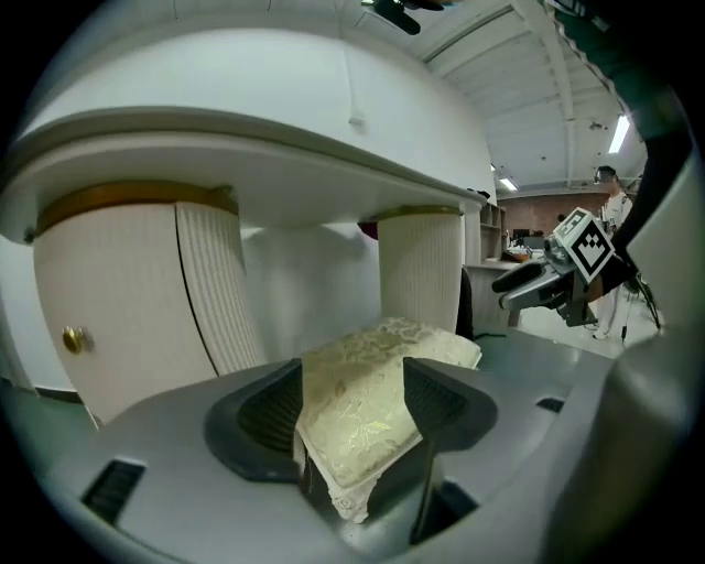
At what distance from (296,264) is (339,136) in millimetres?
603

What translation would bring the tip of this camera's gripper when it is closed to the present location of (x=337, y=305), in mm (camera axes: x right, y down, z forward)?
(-79, 64, 638)

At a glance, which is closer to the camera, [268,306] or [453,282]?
[453,282]

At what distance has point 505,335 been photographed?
0.81m

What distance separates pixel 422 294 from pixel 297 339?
545 millimetres

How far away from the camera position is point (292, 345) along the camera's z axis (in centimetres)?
67.5

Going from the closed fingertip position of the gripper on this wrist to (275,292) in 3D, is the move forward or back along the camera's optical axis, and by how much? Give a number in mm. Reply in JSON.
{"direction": "forward", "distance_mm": 501}

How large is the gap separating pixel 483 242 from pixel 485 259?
154 mm

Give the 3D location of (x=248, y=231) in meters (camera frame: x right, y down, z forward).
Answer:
(-0.379, -0.175, 0.532)

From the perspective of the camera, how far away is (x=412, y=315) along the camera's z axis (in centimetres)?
47.0

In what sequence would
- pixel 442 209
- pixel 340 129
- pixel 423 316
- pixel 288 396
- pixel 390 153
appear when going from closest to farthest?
pixel 288 396 < pixel 442 209 < pixel 423 316 < pixel 340 129 < pixel 390 153

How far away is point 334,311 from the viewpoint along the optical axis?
745mm

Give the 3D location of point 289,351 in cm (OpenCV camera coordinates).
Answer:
(-28.1, 31.7, 67.1)

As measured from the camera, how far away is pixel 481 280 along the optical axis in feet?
3.67

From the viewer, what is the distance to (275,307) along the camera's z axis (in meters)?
0.62

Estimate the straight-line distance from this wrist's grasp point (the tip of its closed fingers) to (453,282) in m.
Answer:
0.41

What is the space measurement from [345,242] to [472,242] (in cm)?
105.1

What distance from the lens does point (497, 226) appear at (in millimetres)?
1125

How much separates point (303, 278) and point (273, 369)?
61.2 cm

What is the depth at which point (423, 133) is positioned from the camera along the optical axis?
78.2 cm

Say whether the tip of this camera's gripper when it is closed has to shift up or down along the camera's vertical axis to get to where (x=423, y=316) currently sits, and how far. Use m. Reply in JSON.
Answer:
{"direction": "down", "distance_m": 0.053}

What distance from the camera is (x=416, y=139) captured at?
2.522 feet

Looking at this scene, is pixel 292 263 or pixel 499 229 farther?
pixel 499 229

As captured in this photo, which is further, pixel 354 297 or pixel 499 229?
pixel 499 229

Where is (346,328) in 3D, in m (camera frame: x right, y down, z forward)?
(-0.033, 0.239, 0.792)

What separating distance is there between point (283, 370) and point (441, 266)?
435mm

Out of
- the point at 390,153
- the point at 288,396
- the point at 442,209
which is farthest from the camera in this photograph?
the point at 390,153
